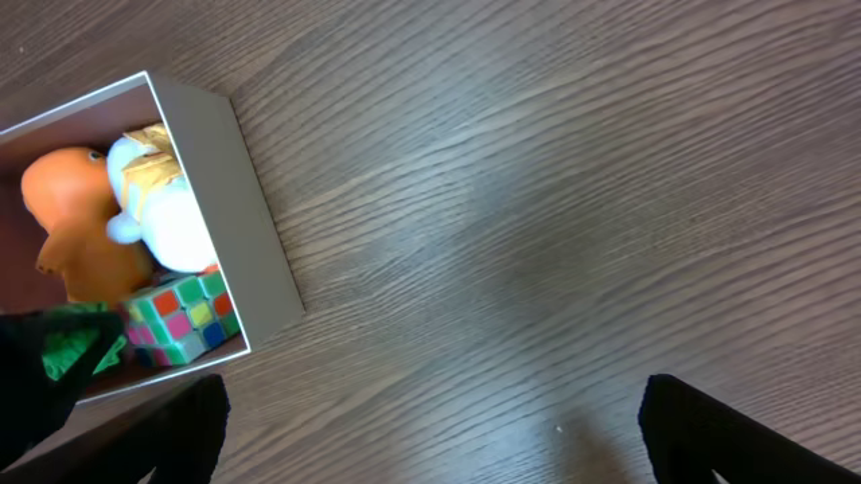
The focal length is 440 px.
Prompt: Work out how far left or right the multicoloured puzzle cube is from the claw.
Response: The horizontal offset in the image from the tool tip to the multicoloured puzzle cube is 18.1 centimeters to the left.

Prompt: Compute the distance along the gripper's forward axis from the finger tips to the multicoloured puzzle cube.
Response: The gripper's remaining advance to be level with the multicoloured puzzle cube is 19.4 centimeters.

